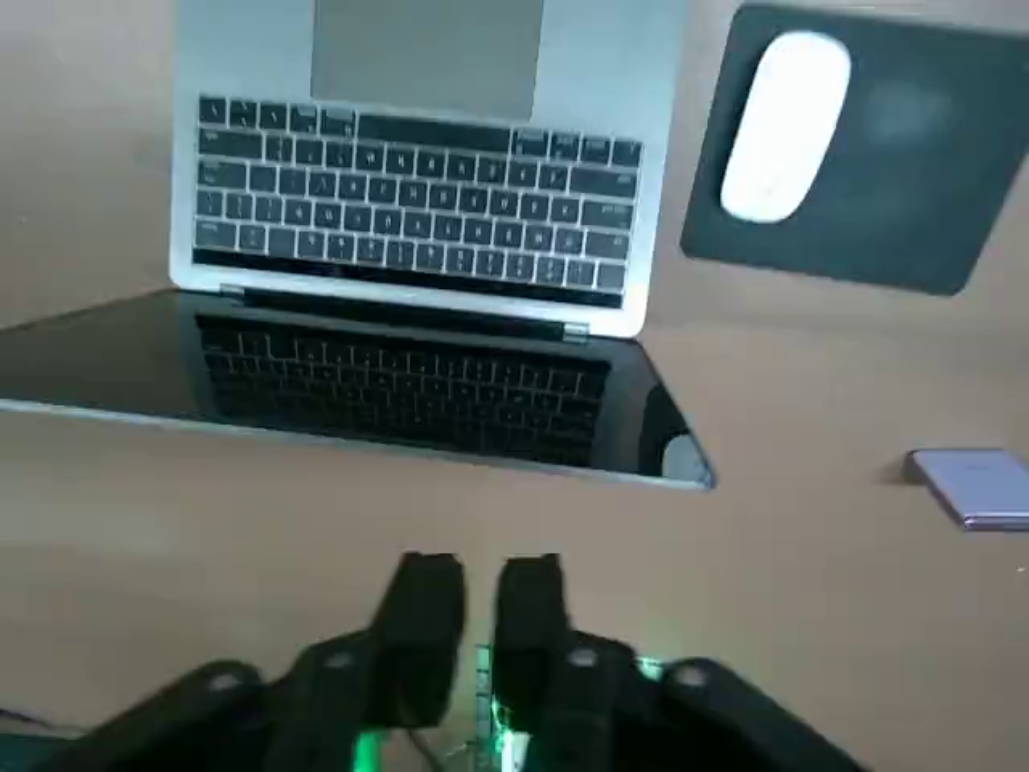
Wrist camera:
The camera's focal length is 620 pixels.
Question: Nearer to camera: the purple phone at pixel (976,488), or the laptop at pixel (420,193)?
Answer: The laptop.

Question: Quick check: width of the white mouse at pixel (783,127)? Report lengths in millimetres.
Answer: About 60 mm.

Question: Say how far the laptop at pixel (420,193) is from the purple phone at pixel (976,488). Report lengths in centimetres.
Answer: About 46.8 cm.

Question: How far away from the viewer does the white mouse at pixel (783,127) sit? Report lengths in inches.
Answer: About 15.7 in.

